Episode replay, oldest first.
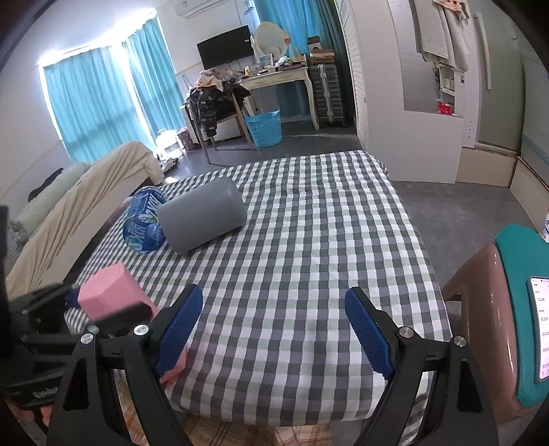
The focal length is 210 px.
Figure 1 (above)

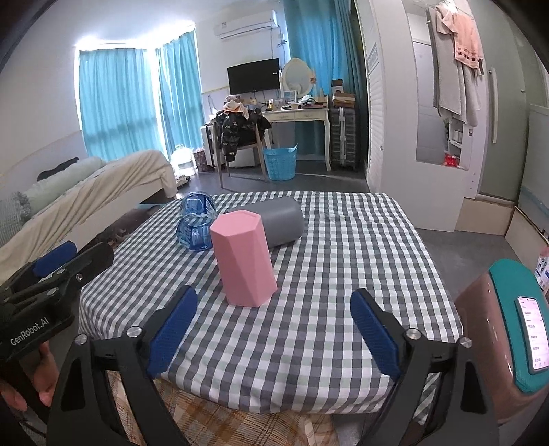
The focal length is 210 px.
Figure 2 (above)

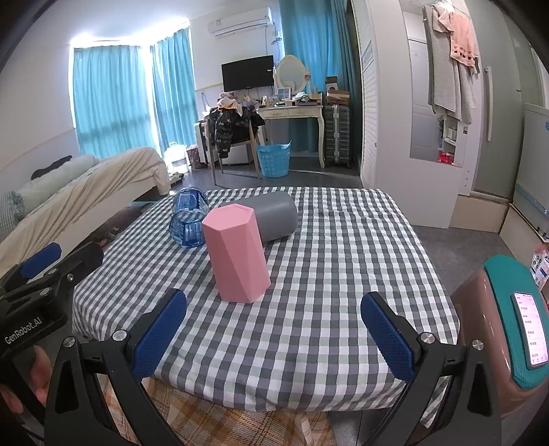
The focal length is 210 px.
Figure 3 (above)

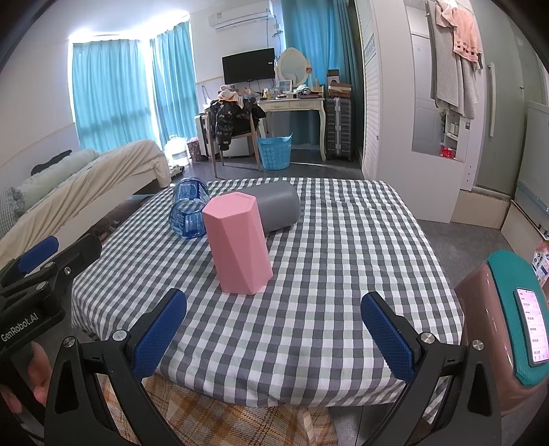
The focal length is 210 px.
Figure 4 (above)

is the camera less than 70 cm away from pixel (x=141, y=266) yes
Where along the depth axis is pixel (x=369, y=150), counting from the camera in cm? 143.0 cm
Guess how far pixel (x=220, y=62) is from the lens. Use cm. 217.6 cm
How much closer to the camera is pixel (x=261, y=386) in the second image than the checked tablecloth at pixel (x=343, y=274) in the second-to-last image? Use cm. 10.2 cm
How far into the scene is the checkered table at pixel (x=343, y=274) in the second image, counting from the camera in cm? 25.8 cm
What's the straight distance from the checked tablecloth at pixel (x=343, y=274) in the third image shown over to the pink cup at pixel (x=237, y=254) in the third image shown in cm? 13.5 cm
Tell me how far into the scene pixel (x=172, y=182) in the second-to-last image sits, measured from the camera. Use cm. 230.8 cm
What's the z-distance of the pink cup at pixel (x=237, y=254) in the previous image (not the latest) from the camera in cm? 19.6 cm
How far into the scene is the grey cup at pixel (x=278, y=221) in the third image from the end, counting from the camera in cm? 29.1 cm
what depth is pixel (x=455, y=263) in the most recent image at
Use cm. 81.3 cm
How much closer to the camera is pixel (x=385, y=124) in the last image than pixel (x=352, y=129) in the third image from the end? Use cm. 101.4 cm
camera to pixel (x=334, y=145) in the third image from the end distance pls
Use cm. 211.4 cm
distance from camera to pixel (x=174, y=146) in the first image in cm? 257.0 cm
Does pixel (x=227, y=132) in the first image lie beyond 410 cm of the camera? no
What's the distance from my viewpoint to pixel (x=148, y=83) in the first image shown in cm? 237.5 cm
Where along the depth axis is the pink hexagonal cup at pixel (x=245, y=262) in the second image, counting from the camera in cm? 20.3 cm
